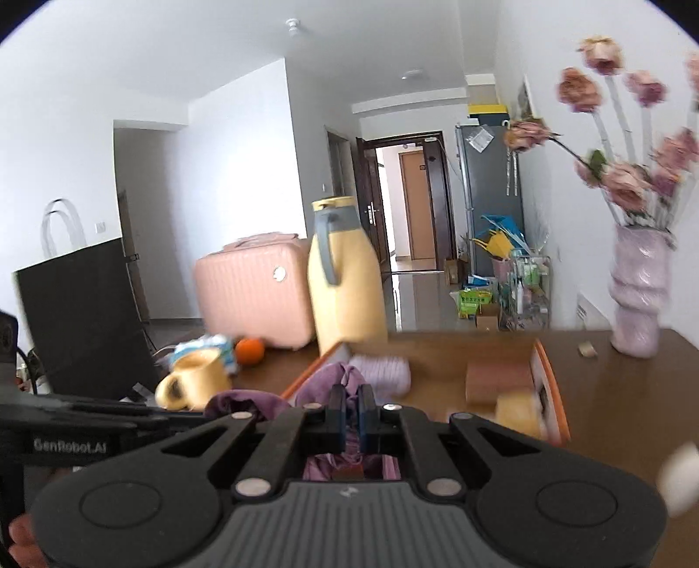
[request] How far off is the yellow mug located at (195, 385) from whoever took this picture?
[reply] Looking through the camera, the yellow mug located at (195, 385) is about 19.8 inches away.
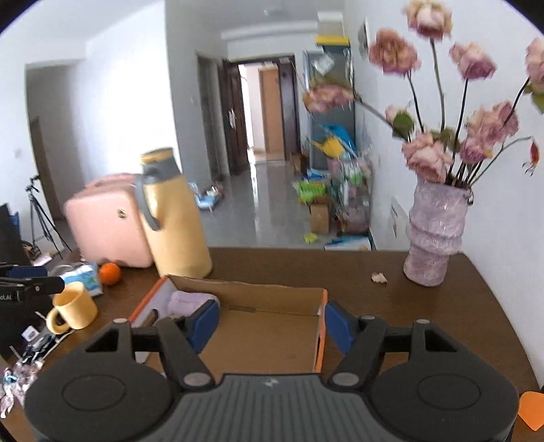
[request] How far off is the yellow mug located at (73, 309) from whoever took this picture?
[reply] Looking through the camera, the yellow mug located at (73, 309) is about 16.7 inches away.
